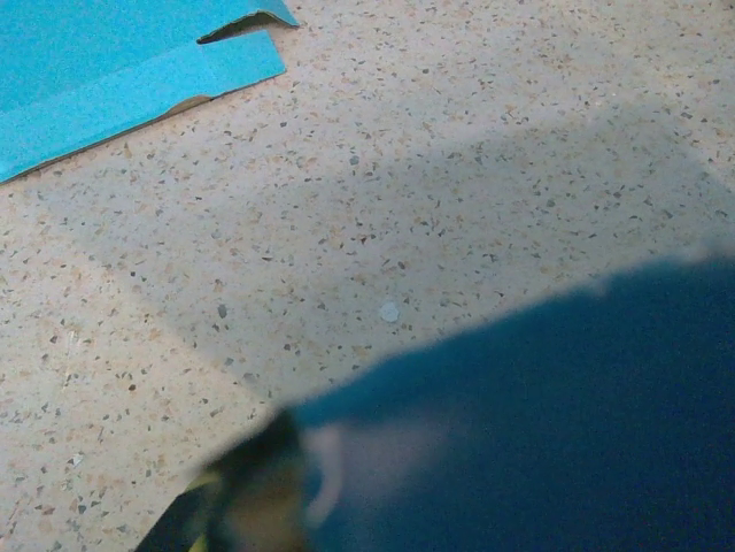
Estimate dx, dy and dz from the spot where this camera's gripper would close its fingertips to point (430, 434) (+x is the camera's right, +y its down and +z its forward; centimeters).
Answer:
(2.0, 1.9, 5.7)

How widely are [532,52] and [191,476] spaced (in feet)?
0.782

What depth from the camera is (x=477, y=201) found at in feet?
0.616

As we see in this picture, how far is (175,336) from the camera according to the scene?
6.60 inches

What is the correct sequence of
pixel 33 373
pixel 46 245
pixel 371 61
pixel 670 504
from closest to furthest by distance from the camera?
pixel 670 504
pixel 33 373
pixel 46 245
pixel 371 61

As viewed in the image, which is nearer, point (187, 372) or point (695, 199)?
point (187, 372)

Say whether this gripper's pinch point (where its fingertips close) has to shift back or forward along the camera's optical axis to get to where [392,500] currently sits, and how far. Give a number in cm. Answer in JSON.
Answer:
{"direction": "back", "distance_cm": 3.3}

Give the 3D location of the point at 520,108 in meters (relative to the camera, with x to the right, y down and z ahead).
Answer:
(0.071, -0.077, 0.207)

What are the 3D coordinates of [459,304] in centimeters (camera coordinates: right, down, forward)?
(3.5, 1.1, 17.0)

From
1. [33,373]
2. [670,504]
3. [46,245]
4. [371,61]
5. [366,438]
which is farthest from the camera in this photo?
[371,61]

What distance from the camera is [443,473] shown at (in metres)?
0.070

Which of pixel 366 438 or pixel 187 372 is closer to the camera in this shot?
pixel 366 438

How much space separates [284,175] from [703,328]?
0.175m

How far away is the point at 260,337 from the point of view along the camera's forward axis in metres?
0.167

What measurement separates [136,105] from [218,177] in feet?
0.174

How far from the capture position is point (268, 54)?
216mm

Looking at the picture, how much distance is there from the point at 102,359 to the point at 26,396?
0.092 ft

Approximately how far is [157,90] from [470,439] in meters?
0.198

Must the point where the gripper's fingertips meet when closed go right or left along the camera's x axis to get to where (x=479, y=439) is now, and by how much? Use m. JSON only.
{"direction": "right", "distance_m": 0.036}

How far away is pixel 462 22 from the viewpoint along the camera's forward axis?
23.0 cm

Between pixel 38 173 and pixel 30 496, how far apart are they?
135 mm

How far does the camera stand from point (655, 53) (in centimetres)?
21.9

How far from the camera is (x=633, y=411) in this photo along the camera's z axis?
152mm

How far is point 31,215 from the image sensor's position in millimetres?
190

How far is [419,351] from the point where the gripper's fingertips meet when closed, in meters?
0.073

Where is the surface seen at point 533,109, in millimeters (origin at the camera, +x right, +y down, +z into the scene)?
(77, -77, 206)
